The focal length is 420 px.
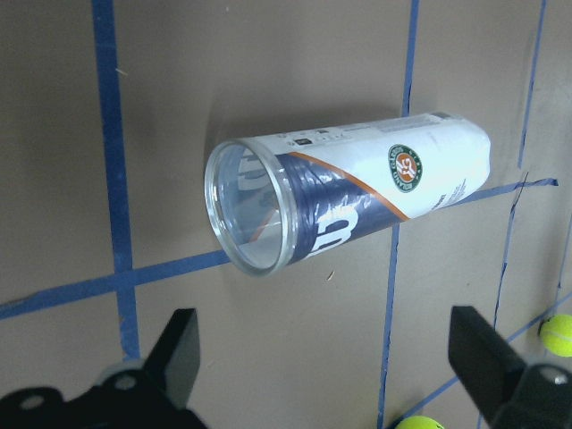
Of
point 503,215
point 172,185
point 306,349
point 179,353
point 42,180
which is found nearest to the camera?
point 179,353

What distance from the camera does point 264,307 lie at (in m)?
0.299

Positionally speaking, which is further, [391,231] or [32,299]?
[391,231]

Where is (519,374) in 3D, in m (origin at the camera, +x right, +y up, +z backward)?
(0.056, -0.040, -0.103)

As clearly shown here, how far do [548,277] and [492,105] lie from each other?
0.378 metres

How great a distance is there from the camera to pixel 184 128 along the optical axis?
0.234 metres

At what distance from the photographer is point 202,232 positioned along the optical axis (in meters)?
0.254

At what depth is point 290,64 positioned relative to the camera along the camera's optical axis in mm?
270

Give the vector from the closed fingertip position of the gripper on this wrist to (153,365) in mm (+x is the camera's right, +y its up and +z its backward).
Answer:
(-48, -1, 50)

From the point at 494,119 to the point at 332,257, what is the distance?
262 millimetres

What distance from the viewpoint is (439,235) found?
43.1 cm

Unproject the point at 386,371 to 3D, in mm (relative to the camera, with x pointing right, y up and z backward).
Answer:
(94, -159, -421)

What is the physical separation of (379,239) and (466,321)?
24.1 centimetres

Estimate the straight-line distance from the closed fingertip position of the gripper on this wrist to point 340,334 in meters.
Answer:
0.214

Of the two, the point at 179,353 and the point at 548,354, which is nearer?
the point at 179,353

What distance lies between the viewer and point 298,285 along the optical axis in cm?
31.6

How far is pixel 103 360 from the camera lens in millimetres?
231

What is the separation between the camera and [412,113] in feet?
1.184

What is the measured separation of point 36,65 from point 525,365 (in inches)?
8.50

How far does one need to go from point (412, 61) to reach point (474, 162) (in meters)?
0.106

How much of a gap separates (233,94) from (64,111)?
92mm

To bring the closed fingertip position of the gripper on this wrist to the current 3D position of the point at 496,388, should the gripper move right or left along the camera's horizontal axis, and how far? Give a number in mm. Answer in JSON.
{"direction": "right", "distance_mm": 41}

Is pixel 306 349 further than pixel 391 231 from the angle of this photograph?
No

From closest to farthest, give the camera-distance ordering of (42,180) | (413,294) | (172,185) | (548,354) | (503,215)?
(42,180) → (172,185) → (413,294) → (503,215) → (548,354)

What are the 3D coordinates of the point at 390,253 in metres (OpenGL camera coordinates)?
(0.089, -0.037, -0.384)

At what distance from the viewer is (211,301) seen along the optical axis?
0.882 feet

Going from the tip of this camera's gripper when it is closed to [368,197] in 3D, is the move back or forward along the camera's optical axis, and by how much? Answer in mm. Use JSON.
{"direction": "forward", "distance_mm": 71}
